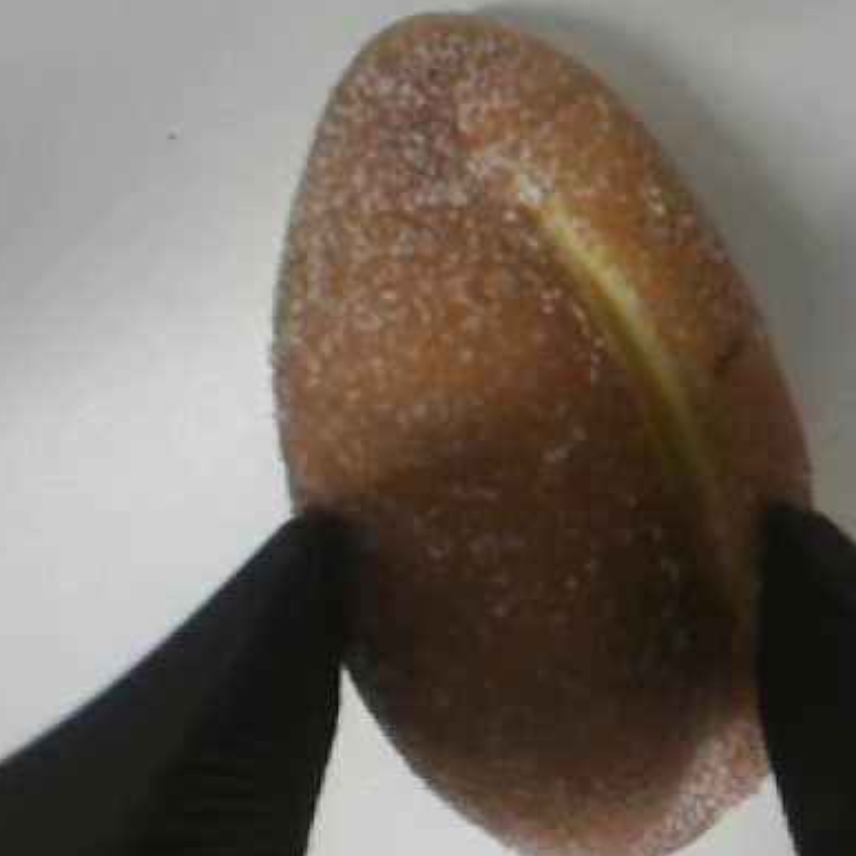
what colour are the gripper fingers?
the gripper fingers are black.

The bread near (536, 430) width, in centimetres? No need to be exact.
5 cm.

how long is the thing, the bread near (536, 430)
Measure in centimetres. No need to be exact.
10 cm.

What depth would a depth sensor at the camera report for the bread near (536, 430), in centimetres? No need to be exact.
11 cm.

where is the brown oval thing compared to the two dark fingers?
between the two fingers

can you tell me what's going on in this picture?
a brown, oval, bread-like item with a pale yellowish line along it is between two black gripper fingers, over a plain whitish surface.

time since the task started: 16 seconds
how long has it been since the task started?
it's been 16 seconds since the task started.

